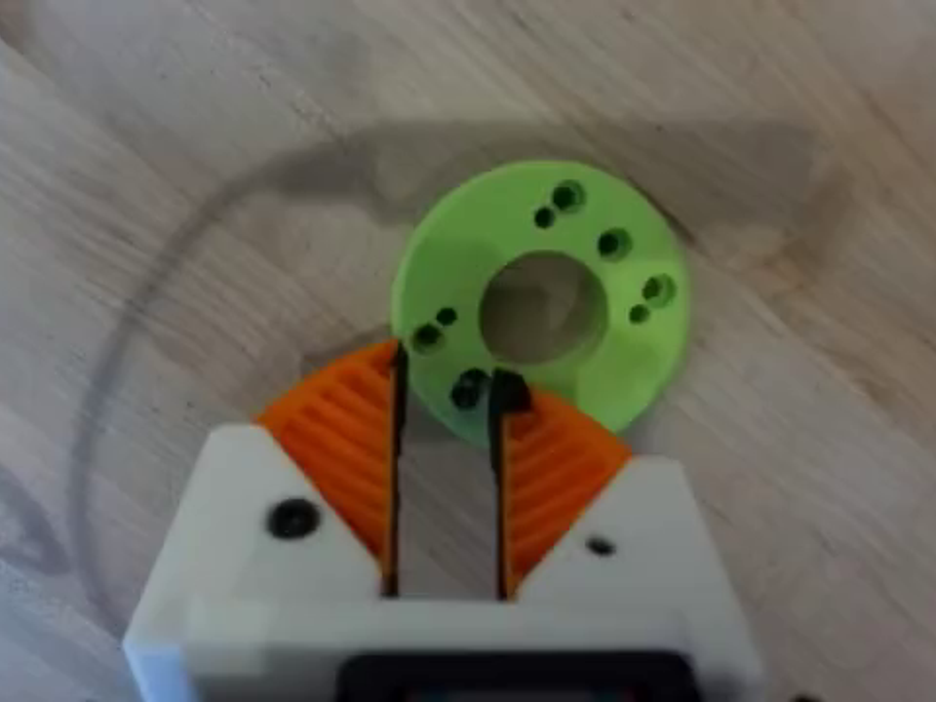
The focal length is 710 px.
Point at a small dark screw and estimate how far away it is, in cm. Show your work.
Location: (293, 523)
Edges: (268, 518), (318, 518)
Size in the image = 318 - 268 = 50 px
Actual size ≈ 1.0 cm
Depth = focal length · actual size / size in the image = 710 · 1.0 / 50 = 14.2 cm
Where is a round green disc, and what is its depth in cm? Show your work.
Location: (539, 207)
Edges: (393, 311), (688, 286)
Size in the image = √((688 - 393)² + (311 - 286)²) = 296 px
Actual size ≈ 8.6 cm
Depth = focal length · actual size / size in the image = 710 · 8.6 / 296 = 20.6 cm
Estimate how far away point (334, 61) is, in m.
0.210
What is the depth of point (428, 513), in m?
0.239
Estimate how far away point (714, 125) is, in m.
0.217
